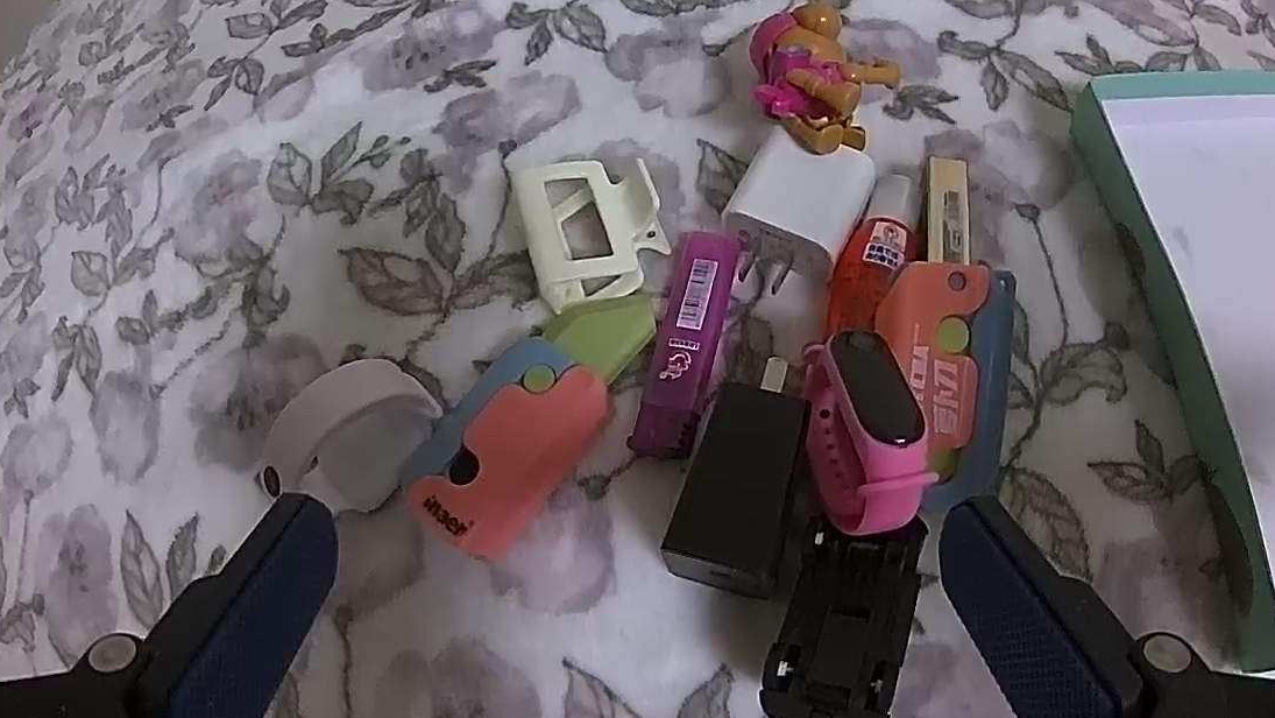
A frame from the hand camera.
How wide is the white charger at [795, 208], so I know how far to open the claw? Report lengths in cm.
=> The estimated width of the white charger at [795, 208] is 4.2 centimeters.
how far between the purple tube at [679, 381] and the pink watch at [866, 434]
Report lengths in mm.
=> The estimated distance from the pink watch at [866, 434] to the purple tube at [679, 381] is 78 millimeters.
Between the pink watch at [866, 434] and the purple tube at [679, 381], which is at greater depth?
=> Of the pair the pink watch at [866, 434] and the purple tube at [679, 381], the one farther out is the purple tube.
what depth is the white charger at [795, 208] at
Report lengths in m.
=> The white charger at [795, 208] has a depth from the camera of 0.233 meters.
